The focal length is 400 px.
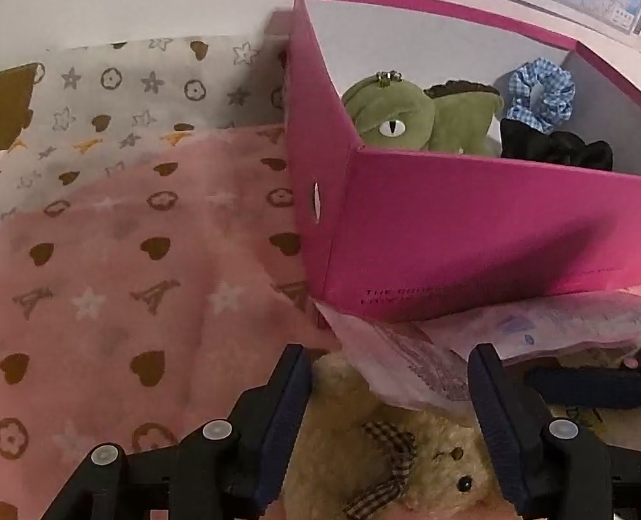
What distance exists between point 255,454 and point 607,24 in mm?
516

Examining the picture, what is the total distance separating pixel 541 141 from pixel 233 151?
0.777 ft

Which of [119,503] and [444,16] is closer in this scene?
[119,503]

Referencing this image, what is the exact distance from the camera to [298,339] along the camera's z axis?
0.189 meters

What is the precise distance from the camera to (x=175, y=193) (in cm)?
24.8

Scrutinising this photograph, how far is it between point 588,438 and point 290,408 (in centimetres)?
7.0

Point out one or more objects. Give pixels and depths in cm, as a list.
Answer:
- pink box (518, 237): 15.6 cm
- tan teddy bear (408, 470): 12.6 cm
- blue scrunchie (541, 94): 31.9 cm
- green plush (402, 114): 23.5 cm
- black scrunchie (557, 149): 26.8 cm

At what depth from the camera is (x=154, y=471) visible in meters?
0.072

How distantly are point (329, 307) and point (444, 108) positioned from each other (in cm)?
16.9

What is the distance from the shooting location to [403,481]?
0.411ft

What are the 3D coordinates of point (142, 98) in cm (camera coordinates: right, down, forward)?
(-16.0, -13.6, 30.4)

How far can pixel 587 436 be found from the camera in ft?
0.208

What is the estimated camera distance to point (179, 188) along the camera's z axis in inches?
9.89

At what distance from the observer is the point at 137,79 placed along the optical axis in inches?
11.58

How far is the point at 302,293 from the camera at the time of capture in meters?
0.207

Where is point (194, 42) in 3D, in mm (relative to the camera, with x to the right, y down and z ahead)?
(-115, -181, 293)

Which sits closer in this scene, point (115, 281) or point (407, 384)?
point (407, 384)

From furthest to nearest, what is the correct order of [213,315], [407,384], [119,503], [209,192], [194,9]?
[194,9] > [209,192] > [213,315] > [407,384] > [119,503]
